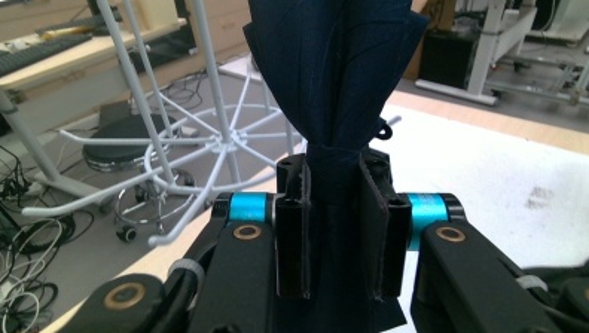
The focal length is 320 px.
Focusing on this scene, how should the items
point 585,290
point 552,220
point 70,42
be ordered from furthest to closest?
1. point 70,42
2. point 552,220
3. point 585,290

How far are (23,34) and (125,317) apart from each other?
2410 mm

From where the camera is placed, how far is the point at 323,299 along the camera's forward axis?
0.305 ft

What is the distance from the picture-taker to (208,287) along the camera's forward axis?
0.056 meters

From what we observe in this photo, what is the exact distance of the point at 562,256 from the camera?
346 mm

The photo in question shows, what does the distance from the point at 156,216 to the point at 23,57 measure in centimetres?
71.6

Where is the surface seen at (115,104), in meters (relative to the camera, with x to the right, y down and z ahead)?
(-1.183, -0.408, 2.135)

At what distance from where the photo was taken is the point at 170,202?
1.371 meters

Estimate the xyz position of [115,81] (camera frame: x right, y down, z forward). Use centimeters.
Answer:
(-93.8, -44.8, 169.2)

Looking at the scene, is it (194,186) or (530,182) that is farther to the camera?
(194,186)

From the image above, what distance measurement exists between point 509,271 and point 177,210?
1.380 meters

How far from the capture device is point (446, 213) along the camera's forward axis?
7.9 cm

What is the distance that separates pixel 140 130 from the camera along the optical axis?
1.115 m

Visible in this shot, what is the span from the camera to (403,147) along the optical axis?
532 millimetres

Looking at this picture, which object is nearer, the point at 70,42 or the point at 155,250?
the point at 155,250

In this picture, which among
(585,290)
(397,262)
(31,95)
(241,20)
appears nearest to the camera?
(585,290)

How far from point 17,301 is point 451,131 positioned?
140.5cm

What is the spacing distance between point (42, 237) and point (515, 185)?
63.14 inches

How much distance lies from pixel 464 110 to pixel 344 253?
25.68 inches

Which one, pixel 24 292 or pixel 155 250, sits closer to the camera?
pixel 155 250

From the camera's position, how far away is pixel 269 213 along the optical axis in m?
0.085

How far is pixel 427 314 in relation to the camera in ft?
0.235

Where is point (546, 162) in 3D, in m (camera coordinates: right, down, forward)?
(0.376, -0.006, 0.472)
